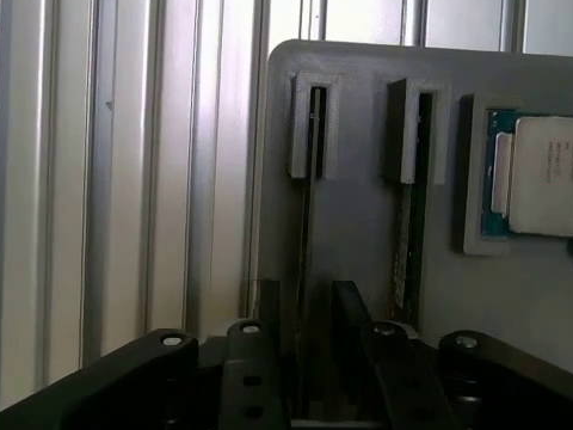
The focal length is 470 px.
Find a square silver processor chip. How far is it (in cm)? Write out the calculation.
Location: (562, 189)
Opposite edges: (560, 236), (569, 117)
Span in the image = √((569 − 560)² + (236 − 117)²) = 119 px
True span ≈ 4.3 cm
Distance from the camera = focal length × true span ÷ span in the image = 470 × 4.3 ÷ 119 = 17.0 cm
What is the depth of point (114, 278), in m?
0.184
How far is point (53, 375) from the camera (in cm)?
18.3
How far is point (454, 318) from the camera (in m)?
0.180
